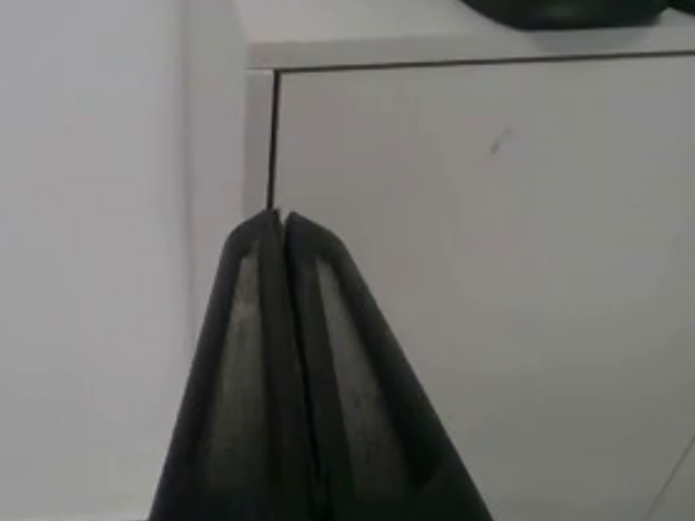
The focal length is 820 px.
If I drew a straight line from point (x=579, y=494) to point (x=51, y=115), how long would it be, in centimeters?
46.5 cm
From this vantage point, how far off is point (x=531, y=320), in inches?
16.5 in
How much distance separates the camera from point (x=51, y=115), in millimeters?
608 mm
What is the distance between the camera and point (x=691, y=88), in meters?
0.352 m
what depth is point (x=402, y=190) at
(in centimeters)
34.1 cm
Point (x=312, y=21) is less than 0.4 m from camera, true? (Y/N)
Y
